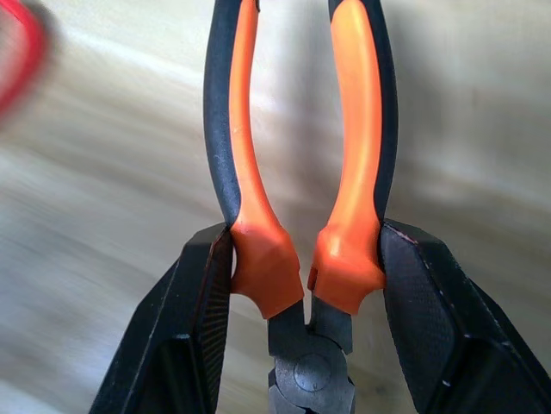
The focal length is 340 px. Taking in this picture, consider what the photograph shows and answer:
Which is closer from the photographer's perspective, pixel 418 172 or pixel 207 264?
pixel 207 264

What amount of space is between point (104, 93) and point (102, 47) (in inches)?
0.90

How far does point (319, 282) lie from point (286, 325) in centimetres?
1.5

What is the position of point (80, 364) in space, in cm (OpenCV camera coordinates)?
(-7.1, 5.9, 12.4)

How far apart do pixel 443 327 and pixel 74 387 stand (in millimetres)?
128

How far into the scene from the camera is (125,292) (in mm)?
127

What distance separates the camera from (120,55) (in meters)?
0.149

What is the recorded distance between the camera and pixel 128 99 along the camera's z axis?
0.144 m

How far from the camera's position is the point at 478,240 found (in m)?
0.119

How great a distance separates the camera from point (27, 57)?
15.1 centimetres

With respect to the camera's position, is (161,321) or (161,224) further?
(161,224)

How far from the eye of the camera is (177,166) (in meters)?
0.137

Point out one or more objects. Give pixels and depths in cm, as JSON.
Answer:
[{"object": "pliers", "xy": [360, 164], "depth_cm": 8.5}]

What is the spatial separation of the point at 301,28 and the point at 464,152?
3.27 inches

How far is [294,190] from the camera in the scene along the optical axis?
13.0 cm

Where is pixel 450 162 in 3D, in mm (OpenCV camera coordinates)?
(66, -16, 125)

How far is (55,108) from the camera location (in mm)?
146

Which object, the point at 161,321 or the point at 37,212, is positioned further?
the point at 37,212
